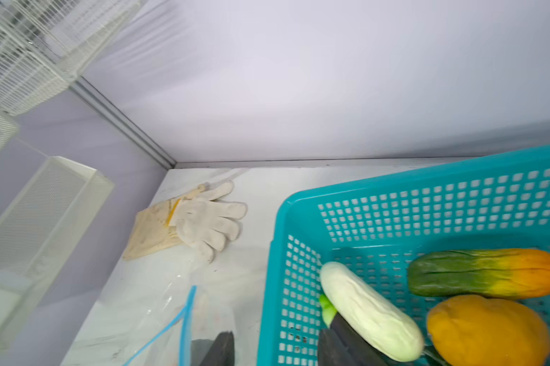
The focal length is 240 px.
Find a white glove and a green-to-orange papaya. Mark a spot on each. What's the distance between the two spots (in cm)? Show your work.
White glove: pixel (199, 216), depth ≈ 52.5 cm
Green-to-orange papaya: pixel (512, 274), depth ≈ 22.6 cm
Difference in the image plane ≈ 38.8 cm
Depth difference = 52.5 - 22.6 = 29.9 cm
Distance = sqrt(difference in the image plane^2 + depth difference^2) = sqrt(38.8^2 + 29.9^2) = 49.0 cm
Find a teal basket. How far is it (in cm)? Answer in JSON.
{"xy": [538, 197], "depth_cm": 23.5}
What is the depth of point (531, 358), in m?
0.193
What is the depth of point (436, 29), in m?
0.246
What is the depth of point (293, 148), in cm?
48.9
